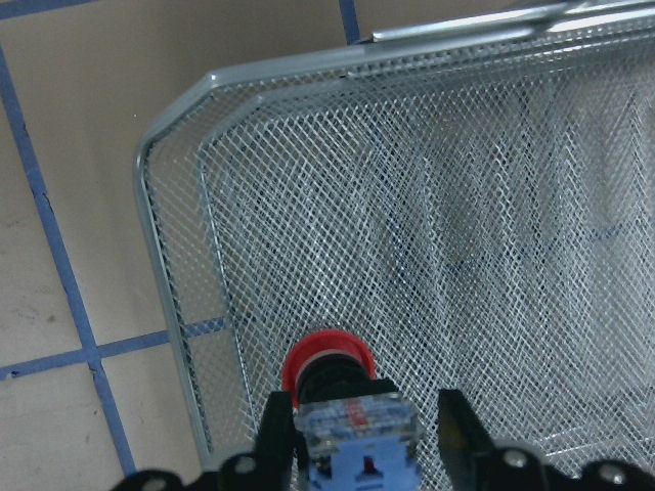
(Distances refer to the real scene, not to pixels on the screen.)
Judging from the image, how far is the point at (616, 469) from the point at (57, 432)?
They're about 376 mm apart.
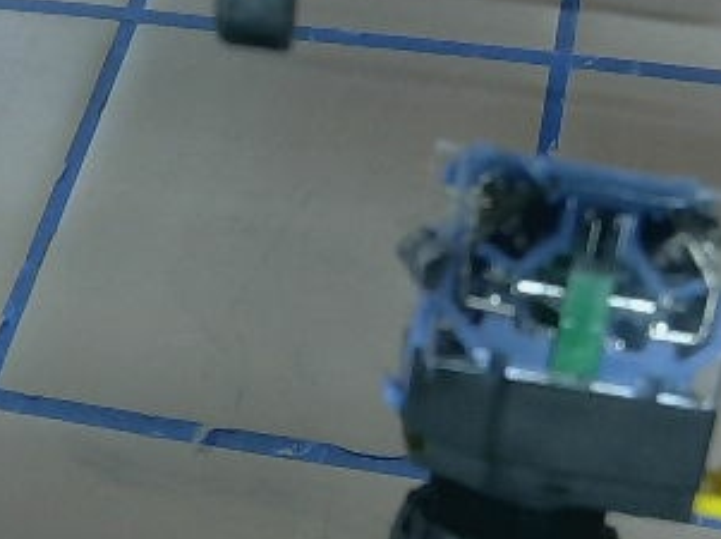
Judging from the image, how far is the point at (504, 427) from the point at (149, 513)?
They're about 379 mm apart.
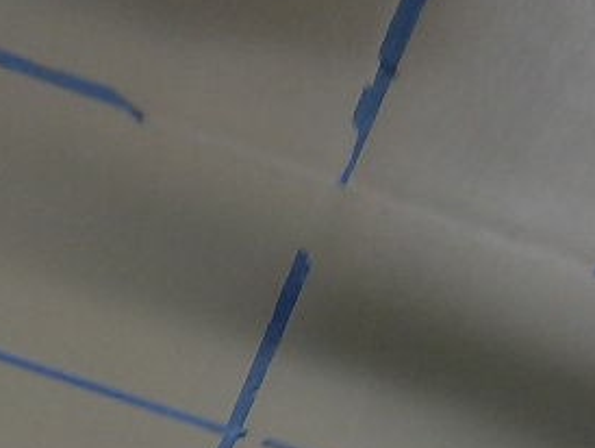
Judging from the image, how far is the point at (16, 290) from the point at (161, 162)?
They're about 150 mm apart.
